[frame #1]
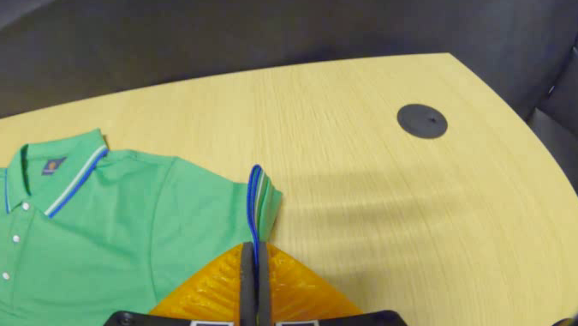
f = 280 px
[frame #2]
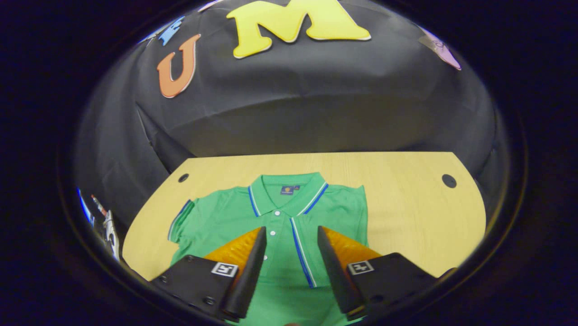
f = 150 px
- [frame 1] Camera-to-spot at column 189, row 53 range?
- roughly 305mm
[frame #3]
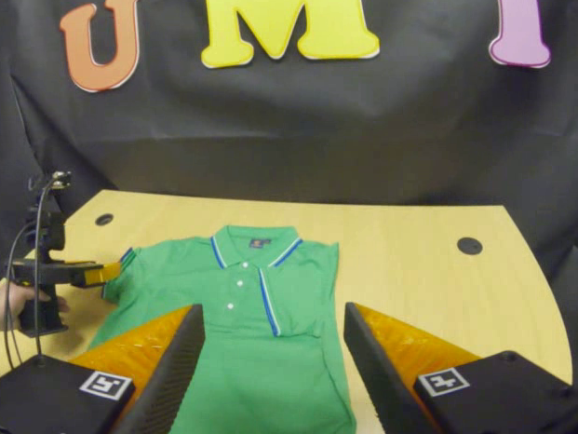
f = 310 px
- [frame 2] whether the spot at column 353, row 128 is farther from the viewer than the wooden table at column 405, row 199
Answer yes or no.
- yes
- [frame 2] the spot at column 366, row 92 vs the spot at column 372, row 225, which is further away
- the spot at column 366, row 92
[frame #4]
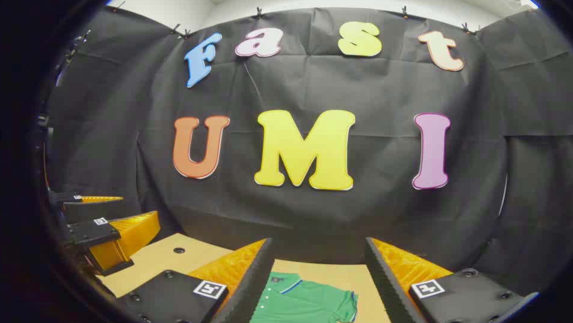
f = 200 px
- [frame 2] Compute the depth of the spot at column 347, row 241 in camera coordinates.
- roughly 104mm
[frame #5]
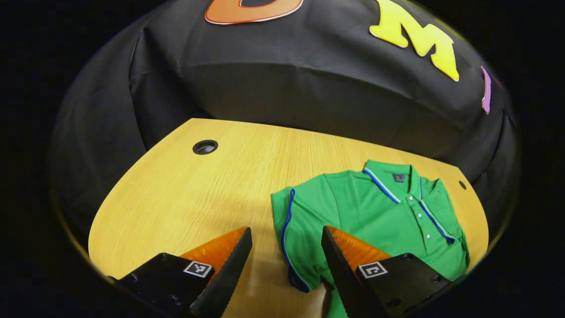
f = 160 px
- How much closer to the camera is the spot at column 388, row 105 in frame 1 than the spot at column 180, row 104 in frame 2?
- 107mm
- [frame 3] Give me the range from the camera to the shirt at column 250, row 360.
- roughly 363mm
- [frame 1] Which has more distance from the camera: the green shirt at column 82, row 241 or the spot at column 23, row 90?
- the spot at column 23, row 90
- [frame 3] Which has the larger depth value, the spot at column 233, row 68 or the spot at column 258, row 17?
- the spot at column 233, row 68
